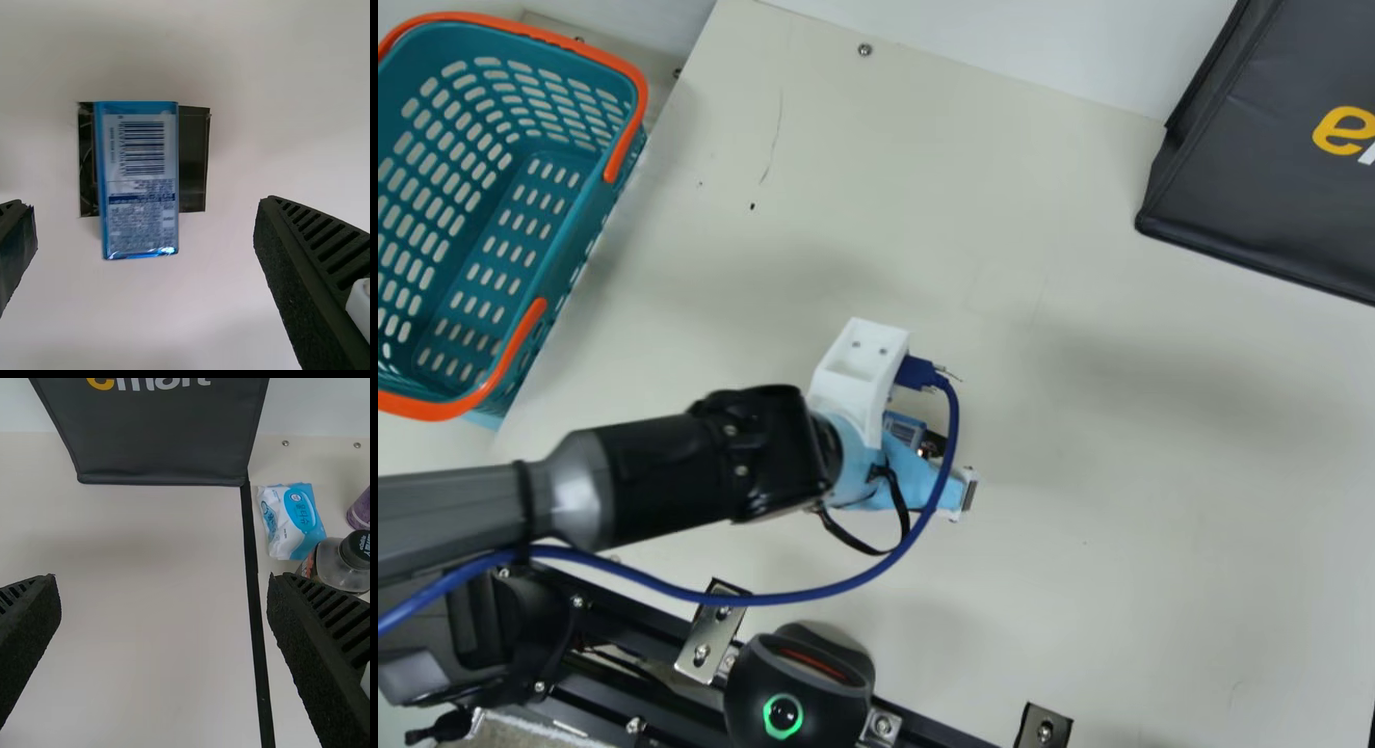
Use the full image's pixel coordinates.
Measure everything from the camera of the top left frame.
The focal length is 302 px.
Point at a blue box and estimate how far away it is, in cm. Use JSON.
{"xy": [140, 189], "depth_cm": 14.3}
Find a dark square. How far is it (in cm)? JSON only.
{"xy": [194, 161], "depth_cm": 16.8}
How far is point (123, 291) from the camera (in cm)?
17.6
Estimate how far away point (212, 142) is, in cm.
16.8
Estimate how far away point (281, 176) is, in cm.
18.0
